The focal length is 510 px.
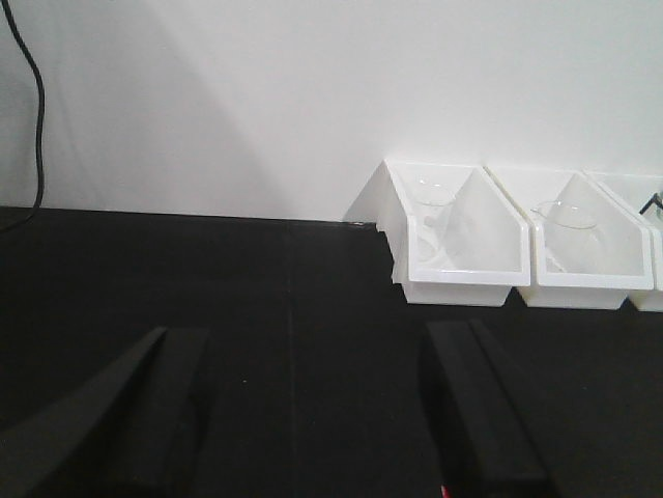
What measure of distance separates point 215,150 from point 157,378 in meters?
0.68

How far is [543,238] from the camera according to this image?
2.080 ft

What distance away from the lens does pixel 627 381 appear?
577 millimetres

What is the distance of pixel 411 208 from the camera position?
2.106 feet

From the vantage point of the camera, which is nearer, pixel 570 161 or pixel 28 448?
pixel 28 448

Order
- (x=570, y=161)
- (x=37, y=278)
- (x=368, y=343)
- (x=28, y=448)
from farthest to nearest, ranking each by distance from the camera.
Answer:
1. (x=570, y=161)
2. (x=37, y=278)
3. (x=368, y=343)
4. (x=28, y=448)

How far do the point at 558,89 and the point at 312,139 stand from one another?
359 millimetres

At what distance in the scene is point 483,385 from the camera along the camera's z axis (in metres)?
0.09

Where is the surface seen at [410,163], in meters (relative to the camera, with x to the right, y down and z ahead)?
(0.138, -0.095, 0.776)

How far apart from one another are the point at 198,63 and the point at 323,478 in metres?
0.52

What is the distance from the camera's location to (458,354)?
9.9 cm

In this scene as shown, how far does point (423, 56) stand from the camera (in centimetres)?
69.7

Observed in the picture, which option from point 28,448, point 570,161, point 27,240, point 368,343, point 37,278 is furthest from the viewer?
point 570,161

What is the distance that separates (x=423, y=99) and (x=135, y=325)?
1.584 feet

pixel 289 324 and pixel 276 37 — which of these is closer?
pixel 289 324

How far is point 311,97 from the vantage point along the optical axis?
2.348 feet

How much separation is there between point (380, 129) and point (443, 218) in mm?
164

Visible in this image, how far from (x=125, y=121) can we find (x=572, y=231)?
616 mm

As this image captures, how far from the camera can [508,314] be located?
65.5cm

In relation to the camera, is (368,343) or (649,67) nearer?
(368,343)

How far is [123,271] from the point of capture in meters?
0.66

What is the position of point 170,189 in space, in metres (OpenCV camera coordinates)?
(-0.225, -0.055, 0.771)

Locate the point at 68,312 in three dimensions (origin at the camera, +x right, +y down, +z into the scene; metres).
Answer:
(-0.287, 0.099, 0.589)
